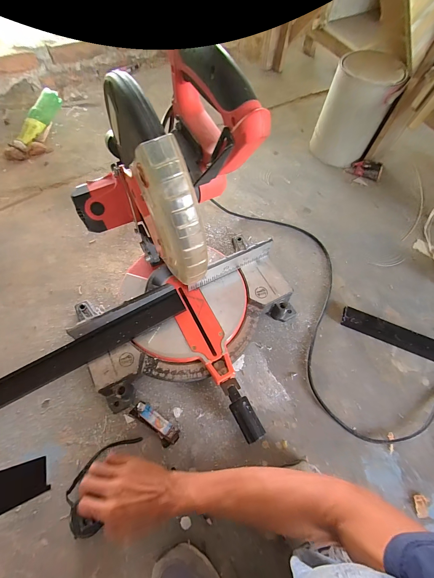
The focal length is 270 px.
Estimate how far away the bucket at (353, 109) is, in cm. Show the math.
Edge pixels: (379, 51), (337, 167)
True size ~ 35.6 cm
Apparent size = sqrt((379 - 337)**2 + (167 - 51)**2) = 123 px
Distance from the camera = focal length * true size / apparent size = 270 * 35.6 / 123 = 78.1 cm
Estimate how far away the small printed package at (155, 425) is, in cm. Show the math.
Edge pixels: (135, 405), (176, 442)
True size ~ 10.9 cm
Apparent size = sqrt((176 - 135)**2 + (442 - 405)**2) = 55 px
Distance from the camera = focal length * true size / apparent size = 270 * 10.9 / 55 = 53.5 cm
